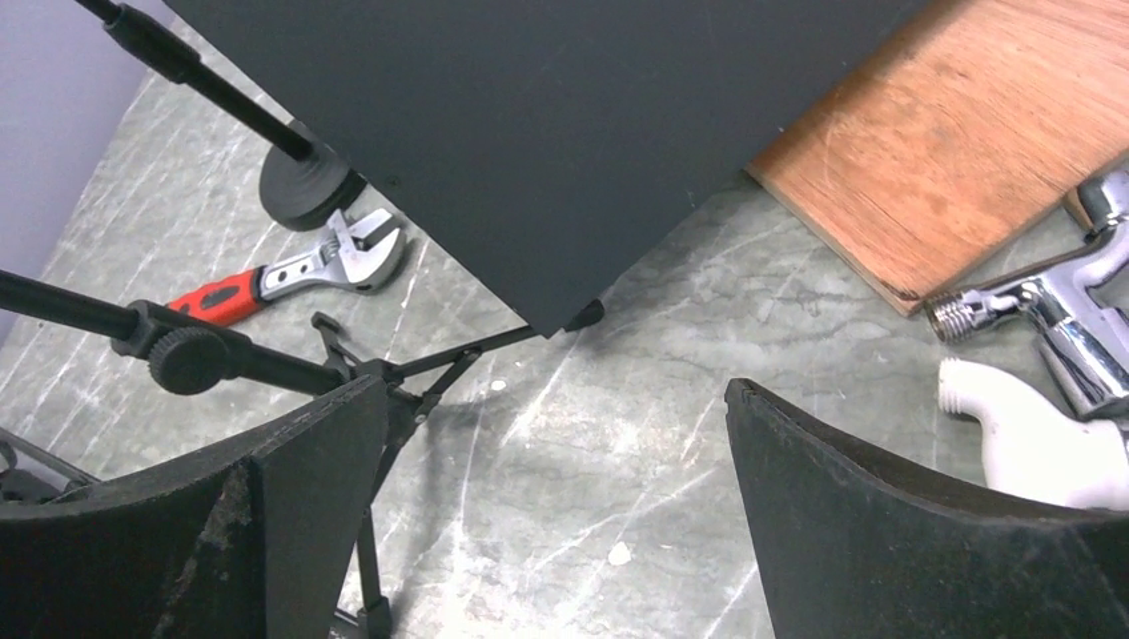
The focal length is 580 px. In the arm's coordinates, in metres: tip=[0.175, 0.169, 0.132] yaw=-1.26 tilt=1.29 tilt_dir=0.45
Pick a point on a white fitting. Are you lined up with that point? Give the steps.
White fitting: pixel (1056, 462)
Spot straight below the gripper: (686, 458)
Offset right in the image ≈ 0.126 m
Offset up in the image ≈ -0.013 m
Image right, in the arm's axes = (cos(yaw), sin(yaw)) = (cos(-1.26), sin(-1.26)) = (0.306, -0.952)
Image up, in the arm's axes = (-sin(yaw), cos(yaw)) = (0.952, 0.306)
Move = offset right · image right + offset up · image up = 0.126 · (0.306, -0.952) + (-0.013) · (0.952, 0.306) = (0.026, -0.124) m
Target = tip + move = (0.175, 0.169) + (0.026, -0.124) = (0.201, 0.045) m
Distance to move = √(0.026² + (-0.124)²) = 0.127 m
Lined up (within 0.02 m)? 0.127 ≥ 0.02, so no
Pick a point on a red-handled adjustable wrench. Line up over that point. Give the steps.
Red-handled adjustable wrench: pixel (350, 260)
Spot straight below the gripper: (686, 458)
Offset right in the image ≈ -0.205 m
Offset up in the image ≈ 0.135 m
Image right, in the arm's axes = (cos(yaw), sin(yaw)) = (cos(-1.26), sin(-1.26)) = (0.306, -0.952)
Image up, in the arm's axes = (-sin(yaw), cos(yaw)) = (0.952, 0.306)
Move = offset right · image right + offset up · image up = -0.205 · (0.306, -0.952) + 0.135 · (0.952, 0.306) = (0.066, 0.236) m
Target = tip + move = (0.175, 0.169) + (0.066, 0.236) = (0.241, 0.405) m
Distance to move = √(0.066² + 0.236²) = 0.245 m
Lined up before the move (within 0.02 m)? 0.245 ≥ 0.02, so no
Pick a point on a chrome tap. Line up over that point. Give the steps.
Chrome tap: pixel (1044, 293)
Spot straight below the gripper: (686, 458)
Offset right in the image ≈ 0.138 m
Offset up in the image ≈ 0.045 m
Image right, in the arm's axes = (cos(yaw), sin(yaw)) = (cos(-1.26), sin(-1.26)) = (0.306, -0.952)
Image up, in the arm's axes = (-sin(yaw), cos(yaw)) = (0.952, 0.306)
Move = offset right · image right + offset up · image up = 0.138 · (0.306, -0.952) + 0.045 · (0.952, 0.306) = (0.085, -0.118) m
Target = tip + move = (0.175, 0.169) + (0.085, -0.118) = (0.260, 0.051) m
Distance to move = √(0.085² + (-0.118)²) = 0.145 m
Lined up before the move (within 0.02 m)? 0.145 ≥ 0.02, so no
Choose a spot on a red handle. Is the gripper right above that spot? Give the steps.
Red handle: pixel (225, 300)
Spot straight below the gripper: (686, 458)
Offset right in the image ≈ -0.320 m
Offset up in the image ≈ 0.128 m
Image right, in the arm's axes = (cos(yaw), sin(yaw)) = (cos(-1.26), sin(-1.26)) = (0.306, -0.952)
Image up, in the arm's axes = (-sin(yaw), cos(yaw)) = (0.952, 0.306)
Move = offset right · image right + offset up · image up = -0.320 · (0.306, -0.952) + 0.128 · (0.952, 0.306) = (0.024, 0.344) m
Target = tip + move = (0.175, 0.169) + (0.024, 0.344) = (0.199, 0.513) m
Distance to move = √(0.024² + 0.344²) = 0.345 m
Lined up (within 0.02 m)? 0.345 ≥ 0.02, so no
